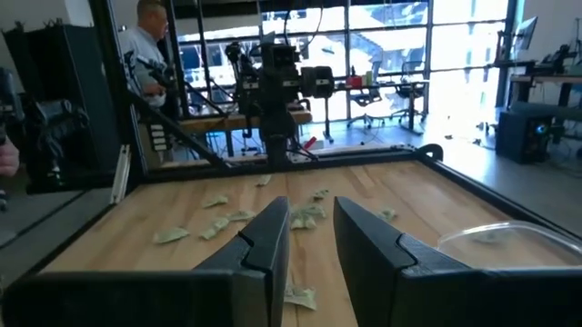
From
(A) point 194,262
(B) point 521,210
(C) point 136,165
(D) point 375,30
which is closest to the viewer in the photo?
(A) point 194,262

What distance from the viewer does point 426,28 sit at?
13.958ft

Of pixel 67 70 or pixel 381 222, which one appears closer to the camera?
pixel 381 222

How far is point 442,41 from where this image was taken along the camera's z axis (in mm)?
4271

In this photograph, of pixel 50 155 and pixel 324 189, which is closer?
pixel 324 189

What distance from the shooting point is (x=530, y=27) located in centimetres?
352.9

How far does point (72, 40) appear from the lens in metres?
2.91

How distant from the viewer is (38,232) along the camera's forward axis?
1.780 feet

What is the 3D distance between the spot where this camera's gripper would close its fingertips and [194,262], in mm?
363

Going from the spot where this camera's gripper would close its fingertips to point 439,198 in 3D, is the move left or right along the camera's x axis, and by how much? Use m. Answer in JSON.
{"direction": "right", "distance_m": 0.271}

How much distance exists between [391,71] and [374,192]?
4243mm

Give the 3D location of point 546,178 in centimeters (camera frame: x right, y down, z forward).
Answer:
(226.8, 13.9, 258.5)

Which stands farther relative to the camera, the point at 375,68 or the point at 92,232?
the point at 375,68

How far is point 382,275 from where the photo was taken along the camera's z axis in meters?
0.06

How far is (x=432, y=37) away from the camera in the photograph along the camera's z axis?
4266 mm

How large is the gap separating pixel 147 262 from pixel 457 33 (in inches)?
198.94

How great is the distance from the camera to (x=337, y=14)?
4242mm

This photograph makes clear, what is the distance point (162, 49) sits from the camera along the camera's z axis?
6.881ft

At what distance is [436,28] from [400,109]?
125.6 centimetres

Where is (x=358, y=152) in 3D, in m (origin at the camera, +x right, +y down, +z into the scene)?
(0.196, -0.030, 0.838)

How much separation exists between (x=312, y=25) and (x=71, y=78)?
304.9 centimetres

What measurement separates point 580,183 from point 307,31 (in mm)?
3454

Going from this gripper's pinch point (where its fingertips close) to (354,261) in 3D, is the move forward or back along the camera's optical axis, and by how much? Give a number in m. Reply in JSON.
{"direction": "back", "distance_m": 0.027}

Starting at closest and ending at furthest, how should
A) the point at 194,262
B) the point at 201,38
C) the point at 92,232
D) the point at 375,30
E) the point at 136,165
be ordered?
the point at 194,262 < the point at 92,232 < the point at 136,165 < the point at 201,38 < the point at 375,30

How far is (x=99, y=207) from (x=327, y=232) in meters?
0.51

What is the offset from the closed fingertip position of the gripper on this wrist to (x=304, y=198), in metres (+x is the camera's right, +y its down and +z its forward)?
(0.020, 0.054, 0.493)

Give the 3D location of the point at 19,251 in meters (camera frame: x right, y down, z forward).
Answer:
(-0.445, 0.146, 0.484)
